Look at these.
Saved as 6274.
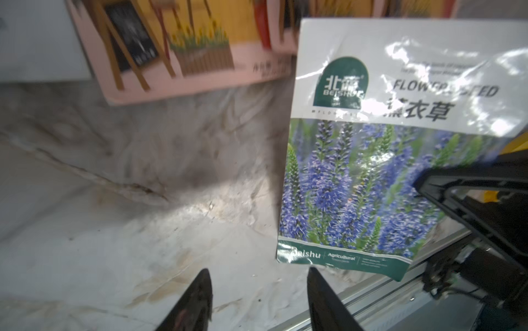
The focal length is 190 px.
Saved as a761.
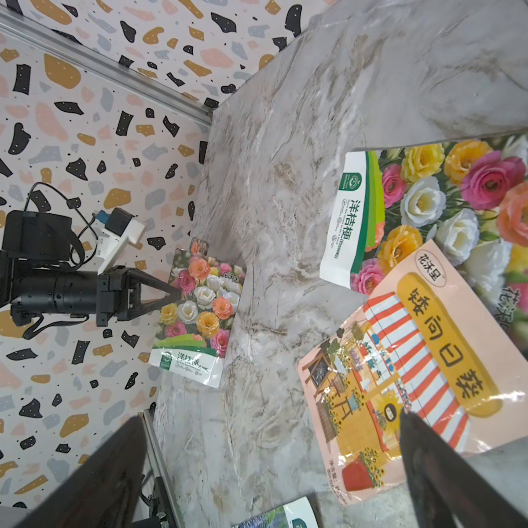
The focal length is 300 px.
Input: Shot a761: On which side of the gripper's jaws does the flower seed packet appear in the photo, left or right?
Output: Right.
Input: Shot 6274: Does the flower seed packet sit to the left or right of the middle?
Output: Right.
